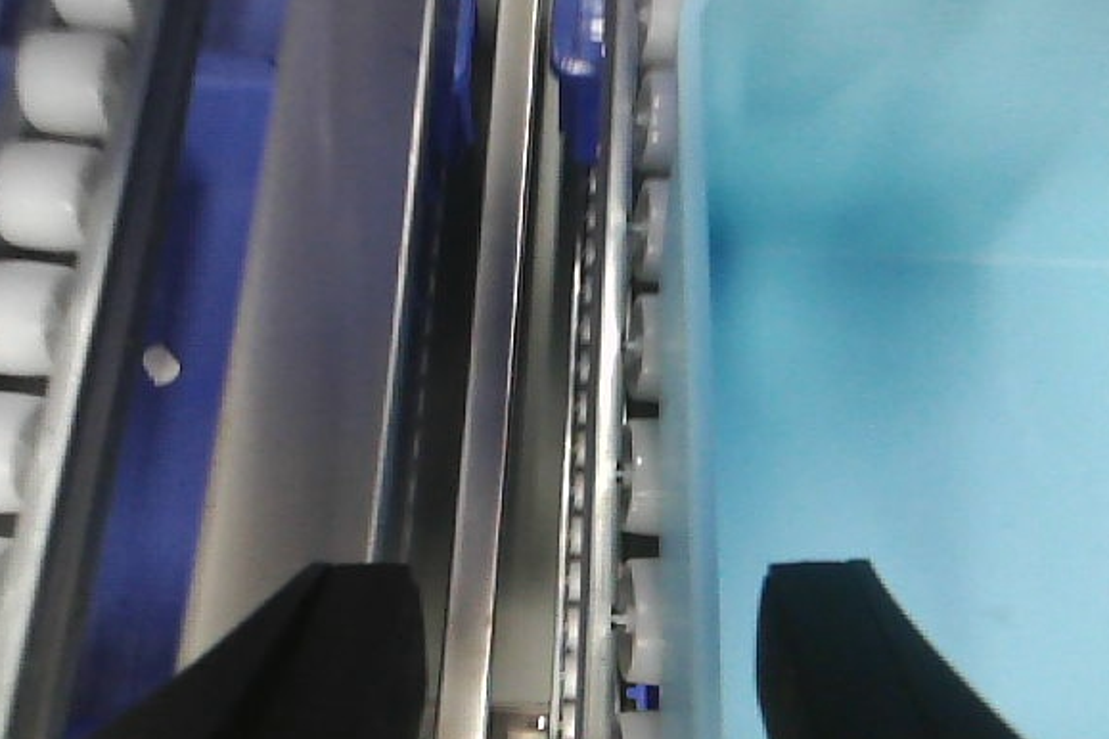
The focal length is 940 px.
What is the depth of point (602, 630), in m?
0.236
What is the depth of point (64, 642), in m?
0.233
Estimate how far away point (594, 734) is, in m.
0.232
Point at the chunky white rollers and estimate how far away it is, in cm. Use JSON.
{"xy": [46, 90], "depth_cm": 26.0}
